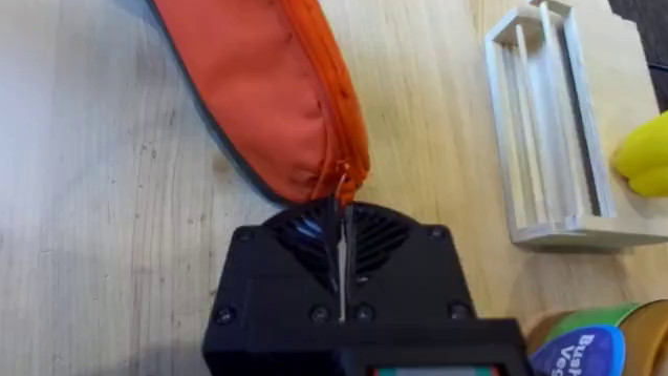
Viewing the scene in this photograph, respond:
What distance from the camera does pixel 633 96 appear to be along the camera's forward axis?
11.64 inches

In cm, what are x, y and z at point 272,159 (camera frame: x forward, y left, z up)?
(20.9, 3.4, 1.6)

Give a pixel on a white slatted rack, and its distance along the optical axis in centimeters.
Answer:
(550,125), 29.6 centimeters

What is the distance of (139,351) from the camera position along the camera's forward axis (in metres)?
0.210

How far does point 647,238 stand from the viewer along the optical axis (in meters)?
0.270

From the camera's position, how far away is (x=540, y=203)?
0.279 m

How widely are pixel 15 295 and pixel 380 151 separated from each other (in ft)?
0.764

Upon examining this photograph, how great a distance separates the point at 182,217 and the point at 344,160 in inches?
4.24

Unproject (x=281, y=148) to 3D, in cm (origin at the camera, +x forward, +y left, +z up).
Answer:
(20.2, 2.8, 2.1)

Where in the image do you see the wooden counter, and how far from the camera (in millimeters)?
(93, 230), 220 millimeters

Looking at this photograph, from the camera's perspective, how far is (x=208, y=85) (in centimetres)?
22.0

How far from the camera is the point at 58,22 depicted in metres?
0.249

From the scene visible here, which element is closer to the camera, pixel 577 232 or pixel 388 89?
pixel 577 232

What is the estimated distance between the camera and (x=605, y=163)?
26.3 cm

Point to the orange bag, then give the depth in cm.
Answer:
[261, 88], 20.0 cm

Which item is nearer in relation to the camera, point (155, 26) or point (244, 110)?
point (244, 110)

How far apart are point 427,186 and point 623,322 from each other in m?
0.141

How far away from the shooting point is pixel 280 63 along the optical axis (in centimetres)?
19.2

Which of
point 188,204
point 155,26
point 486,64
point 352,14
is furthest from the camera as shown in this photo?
point 486,64

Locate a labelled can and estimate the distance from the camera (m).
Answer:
(591, 341), 0.216 m

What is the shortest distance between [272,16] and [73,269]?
17.3 centimetres
